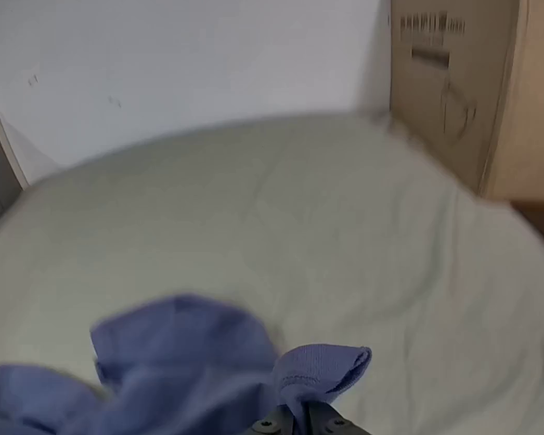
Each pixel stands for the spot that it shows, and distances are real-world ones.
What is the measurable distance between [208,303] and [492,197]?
19.36 inches

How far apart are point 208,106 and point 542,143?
92.2 cm

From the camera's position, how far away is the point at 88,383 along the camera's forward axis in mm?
244

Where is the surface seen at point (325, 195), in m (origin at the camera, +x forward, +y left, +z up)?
(0.479, -0.086, 0.037)

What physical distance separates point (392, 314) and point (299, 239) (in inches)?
6.38

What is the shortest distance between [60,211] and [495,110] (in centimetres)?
94.1

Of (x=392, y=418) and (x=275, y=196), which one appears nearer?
(x=392, y=418)

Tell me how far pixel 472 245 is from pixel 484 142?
0.677 feet

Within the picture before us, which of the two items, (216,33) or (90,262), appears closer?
(90,262)

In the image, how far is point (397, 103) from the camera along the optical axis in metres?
0.847

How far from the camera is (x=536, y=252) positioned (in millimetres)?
310

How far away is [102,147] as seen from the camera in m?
1.022

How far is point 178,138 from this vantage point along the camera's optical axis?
0.914 metres

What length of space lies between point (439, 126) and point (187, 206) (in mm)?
551

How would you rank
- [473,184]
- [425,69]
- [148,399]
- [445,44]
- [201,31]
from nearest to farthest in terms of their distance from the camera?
1. [148,399]
2. [473,184]
3. [445,44]
4. [425,69]
5. [201,31]

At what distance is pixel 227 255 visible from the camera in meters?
0.387

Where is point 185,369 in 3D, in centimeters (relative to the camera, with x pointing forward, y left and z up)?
(23.5, 8.2, -13.3)

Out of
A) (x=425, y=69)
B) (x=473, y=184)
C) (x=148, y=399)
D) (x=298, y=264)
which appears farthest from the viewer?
(x=425, y=69)

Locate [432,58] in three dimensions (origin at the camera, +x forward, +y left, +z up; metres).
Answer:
(0.558, -0.346, 0.384)

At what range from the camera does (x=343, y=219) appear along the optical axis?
0.418 m

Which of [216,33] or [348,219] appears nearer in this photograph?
[348,219]

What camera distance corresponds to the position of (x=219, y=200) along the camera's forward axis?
1.679 ft

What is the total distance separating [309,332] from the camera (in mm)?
271
